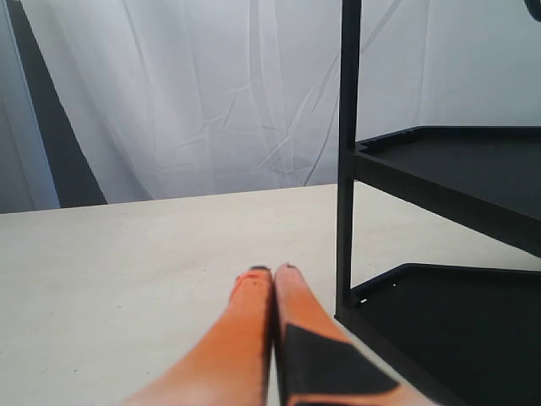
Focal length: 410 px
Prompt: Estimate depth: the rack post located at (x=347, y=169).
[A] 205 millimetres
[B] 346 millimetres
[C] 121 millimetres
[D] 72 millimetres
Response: [B] 346 millimetres

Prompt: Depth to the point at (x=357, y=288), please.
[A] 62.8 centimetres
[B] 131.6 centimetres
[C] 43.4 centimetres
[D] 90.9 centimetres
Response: [C] 43.4 centimetres

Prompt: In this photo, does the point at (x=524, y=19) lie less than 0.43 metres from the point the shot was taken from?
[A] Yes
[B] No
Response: [B] No

